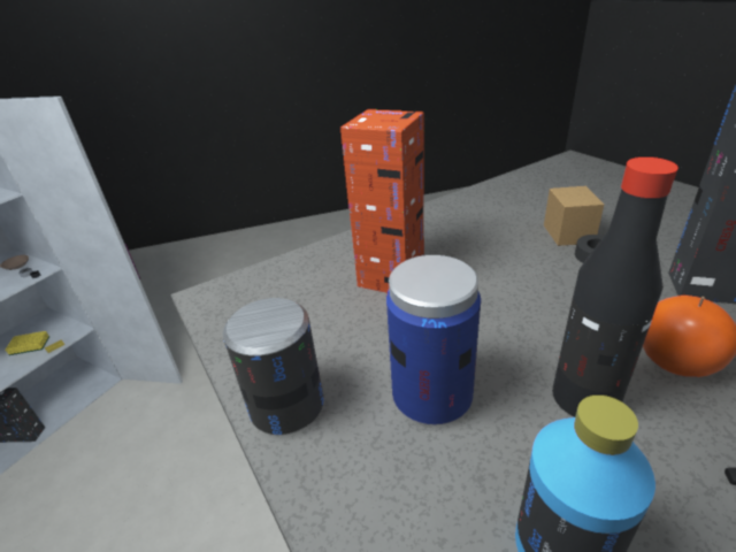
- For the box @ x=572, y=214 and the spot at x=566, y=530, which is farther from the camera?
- the box @ x=572, y=214
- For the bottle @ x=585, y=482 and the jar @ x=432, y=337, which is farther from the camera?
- the jar
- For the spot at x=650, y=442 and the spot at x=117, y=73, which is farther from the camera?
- the spot at x=117, y=73
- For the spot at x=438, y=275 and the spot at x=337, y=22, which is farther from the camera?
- the spot at x=337, y=22
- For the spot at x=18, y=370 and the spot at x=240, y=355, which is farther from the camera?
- the spot at x=18, y=370
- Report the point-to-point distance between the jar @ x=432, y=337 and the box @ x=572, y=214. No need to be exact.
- approx. 0.38 m
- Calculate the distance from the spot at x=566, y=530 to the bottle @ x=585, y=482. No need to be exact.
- approx. 0.04 m
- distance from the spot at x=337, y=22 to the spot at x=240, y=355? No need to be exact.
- approx. 2.42 m
